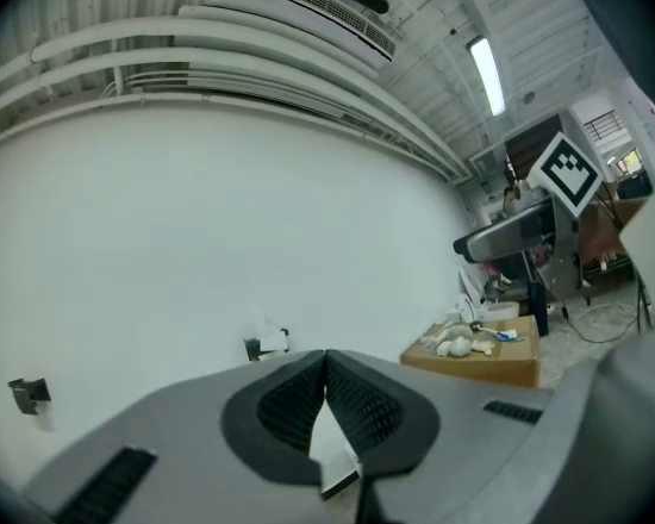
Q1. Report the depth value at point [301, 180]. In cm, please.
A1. 101.5

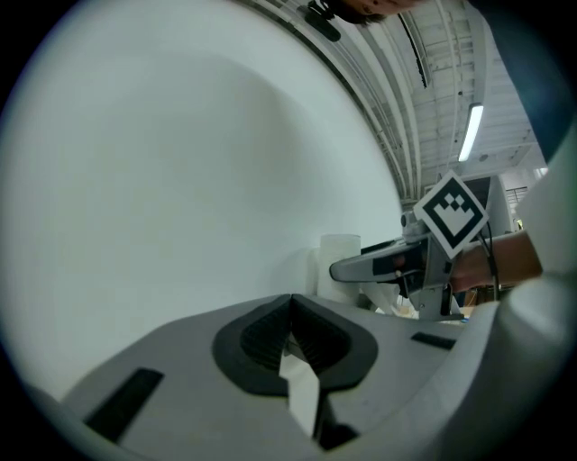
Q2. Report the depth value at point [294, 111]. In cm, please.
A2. 24.6

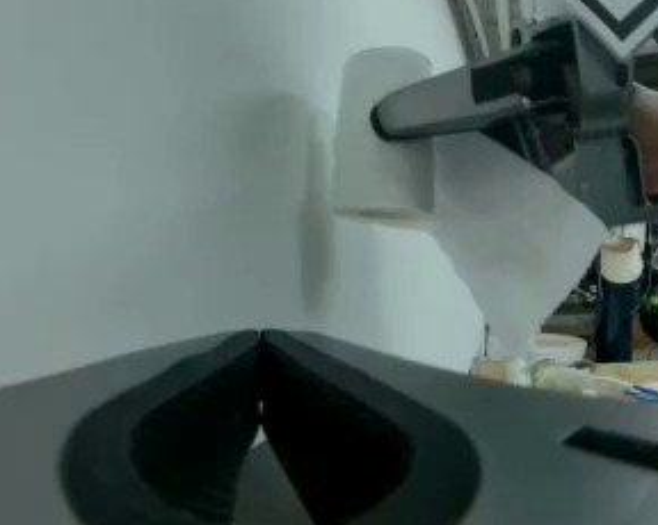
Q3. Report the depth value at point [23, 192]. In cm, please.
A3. 8.1

